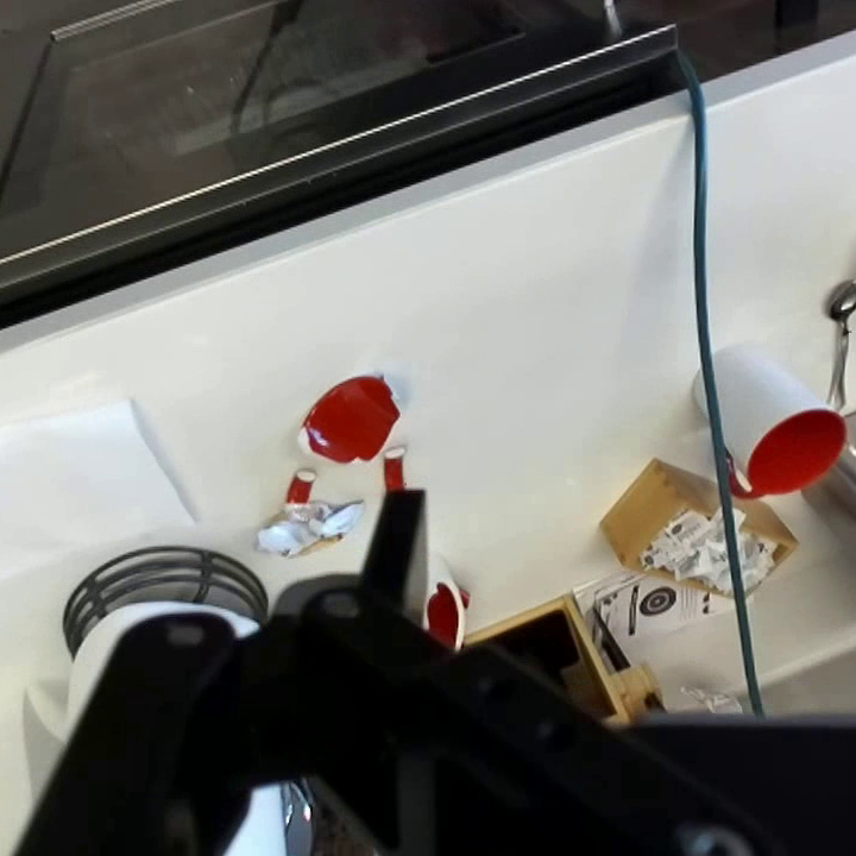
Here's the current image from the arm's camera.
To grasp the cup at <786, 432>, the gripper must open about 82 mm.
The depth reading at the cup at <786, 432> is 709 mm.
